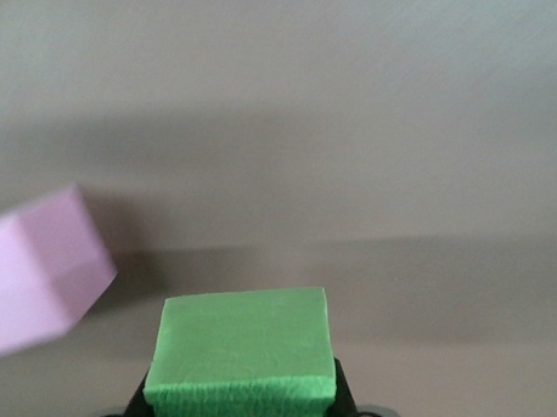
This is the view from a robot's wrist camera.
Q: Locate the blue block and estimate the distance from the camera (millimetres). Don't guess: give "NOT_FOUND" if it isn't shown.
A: NOT_FOUND
